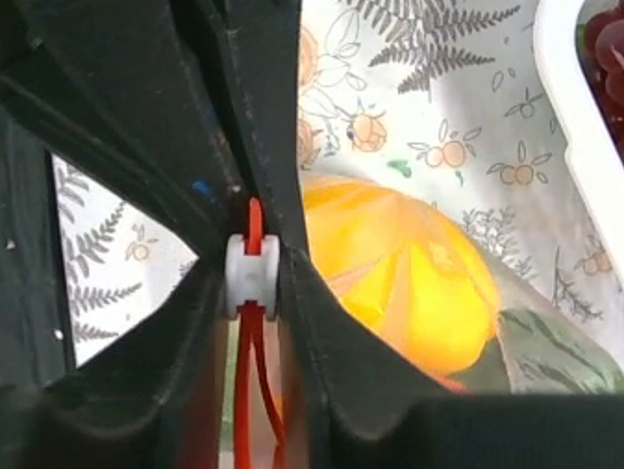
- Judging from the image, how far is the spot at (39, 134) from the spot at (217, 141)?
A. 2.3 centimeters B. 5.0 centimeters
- B
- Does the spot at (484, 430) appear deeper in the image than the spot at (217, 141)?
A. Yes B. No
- B
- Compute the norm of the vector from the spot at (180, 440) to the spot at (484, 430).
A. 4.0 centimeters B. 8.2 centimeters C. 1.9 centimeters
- A
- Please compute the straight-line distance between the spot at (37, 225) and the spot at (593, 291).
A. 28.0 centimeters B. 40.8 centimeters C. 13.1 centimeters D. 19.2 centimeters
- A
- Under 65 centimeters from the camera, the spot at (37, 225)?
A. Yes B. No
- A
